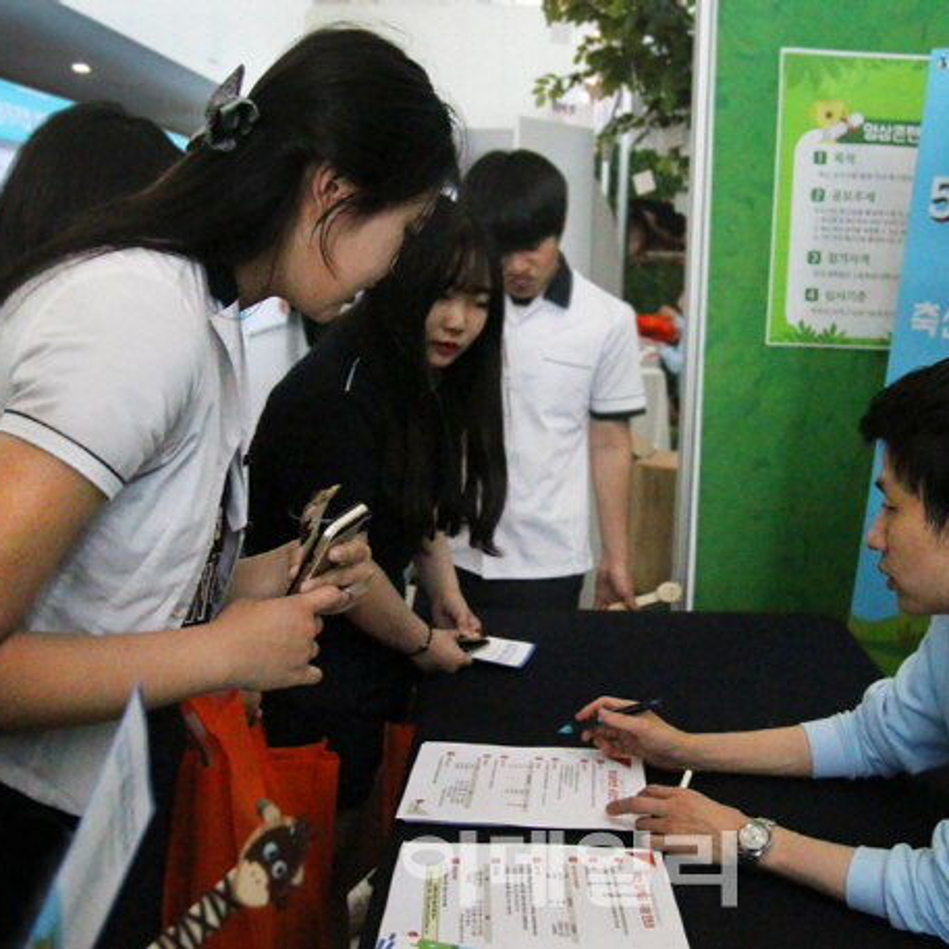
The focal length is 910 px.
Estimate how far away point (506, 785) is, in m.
1.02
